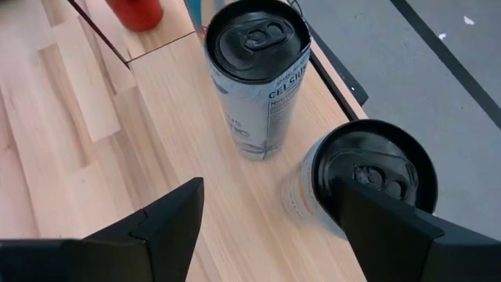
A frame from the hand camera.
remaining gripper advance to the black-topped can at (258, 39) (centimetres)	4.9
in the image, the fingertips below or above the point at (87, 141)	below
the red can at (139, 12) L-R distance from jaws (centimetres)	left: 15.8
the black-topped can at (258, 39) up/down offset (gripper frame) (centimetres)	up: 6.0
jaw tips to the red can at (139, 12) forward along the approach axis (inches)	11.0
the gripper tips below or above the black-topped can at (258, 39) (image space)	below
